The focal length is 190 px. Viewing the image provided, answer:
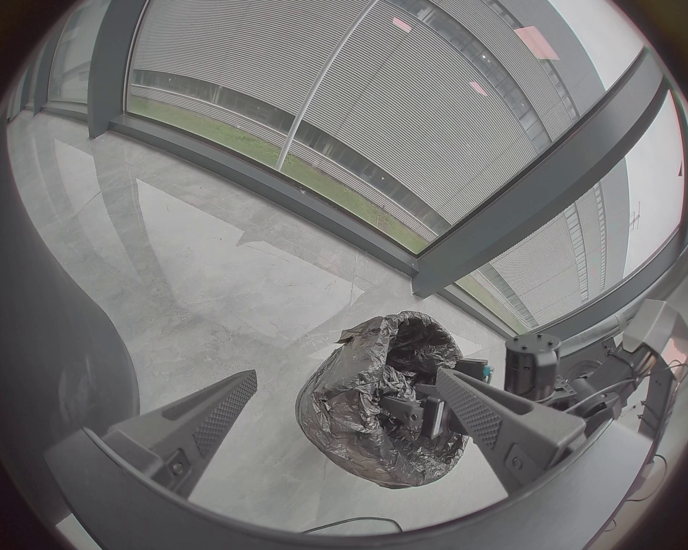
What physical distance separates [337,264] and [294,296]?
0.187 metres

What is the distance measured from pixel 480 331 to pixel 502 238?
0.700 meters

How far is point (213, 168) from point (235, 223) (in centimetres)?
22.5

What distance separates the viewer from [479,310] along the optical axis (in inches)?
33.64

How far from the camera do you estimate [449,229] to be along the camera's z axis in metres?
0.559

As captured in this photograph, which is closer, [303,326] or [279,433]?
[279,433]

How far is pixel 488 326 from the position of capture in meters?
0.943

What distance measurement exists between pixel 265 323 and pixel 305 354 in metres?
0.109

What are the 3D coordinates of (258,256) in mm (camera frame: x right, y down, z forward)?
(-211, -45, 448)

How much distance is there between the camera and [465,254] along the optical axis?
48.4 centimetres

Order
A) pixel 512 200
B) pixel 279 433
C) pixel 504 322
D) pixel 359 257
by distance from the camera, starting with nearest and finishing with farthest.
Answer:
pixel 279 433 → pixel 512 200 → pixel 359 257 → pixel 504 322

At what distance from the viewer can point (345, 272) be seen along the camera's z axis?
1.901ft

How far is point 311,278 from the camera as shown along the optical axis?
0.500 m

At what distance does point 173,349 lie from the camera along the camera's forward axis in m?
0.260

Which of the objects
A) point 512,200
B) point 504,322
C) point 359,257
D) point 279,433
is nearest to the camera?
point 279,433

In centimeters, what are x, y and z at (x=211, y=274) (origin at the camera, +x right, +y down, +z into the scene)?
(-28.8, -0.1, 36.5)

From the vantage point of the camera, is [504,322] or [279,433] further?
[504,322]

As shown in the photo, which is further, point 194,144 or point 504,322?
point 504,322

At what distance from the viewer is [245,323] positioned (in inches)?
14.15

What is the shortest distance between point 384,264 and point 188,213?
638 millimetres

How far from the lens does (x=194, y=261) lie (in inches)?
13.95

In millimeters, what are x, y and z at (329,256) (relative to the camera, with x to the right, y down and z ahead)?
(-45, -56, 577)

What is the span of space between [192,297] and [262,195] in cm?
36.4
